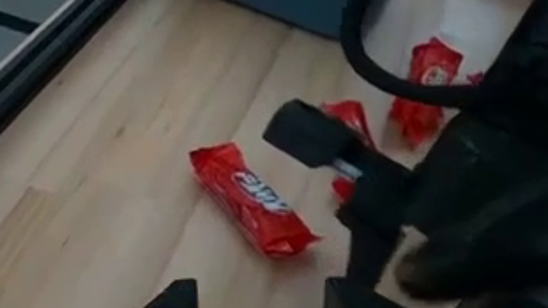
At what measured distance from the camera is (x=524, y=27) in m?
0.222

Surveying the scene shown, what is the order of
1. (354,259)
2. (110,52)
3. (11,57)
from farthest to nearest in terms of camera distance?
(110,52), (11,57), (354,259)

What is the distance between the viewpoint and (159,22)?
450 mm

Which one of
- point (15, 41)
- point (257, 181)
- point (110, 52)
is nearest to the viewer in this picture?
point (257, 181)

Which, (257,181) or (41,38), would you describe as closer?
(257,181)

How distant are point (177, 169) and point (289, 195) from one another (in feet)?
0.226

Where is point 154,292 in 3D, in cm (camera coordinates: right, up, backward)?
(-6.0, -7.0, -28.0)

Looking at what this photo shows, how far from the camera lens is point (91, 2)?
0.420 meters

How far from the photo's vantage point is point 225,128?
0.376m

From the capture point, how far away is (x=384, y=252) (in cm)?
23.2

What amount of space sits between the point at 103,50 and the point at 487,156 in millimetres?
291

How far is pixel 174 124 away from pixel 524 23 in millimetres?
215

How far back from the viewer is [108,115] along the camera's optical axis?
364 millimetres

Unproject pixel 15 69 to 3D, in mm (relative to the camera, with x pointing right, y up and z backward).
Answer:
(-164, 54, -351)

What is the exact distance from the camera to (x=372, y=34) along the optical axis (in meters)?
0.487

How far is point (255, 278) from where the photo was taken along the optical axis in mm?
298

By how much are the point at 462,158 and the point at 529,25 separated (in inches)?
2.07

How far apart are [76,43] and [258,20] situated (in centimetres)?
14.9

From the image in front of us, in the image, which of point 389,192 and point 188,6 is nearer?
point 389,192

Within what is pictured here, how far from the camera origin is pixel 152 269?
28.9cm

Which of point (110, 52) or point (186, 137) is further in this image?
point (110, 52)

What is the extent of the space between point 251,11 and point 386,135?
0.162 meters

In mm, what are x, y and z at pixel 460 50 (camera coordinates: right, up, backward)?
(148, 82, -494)
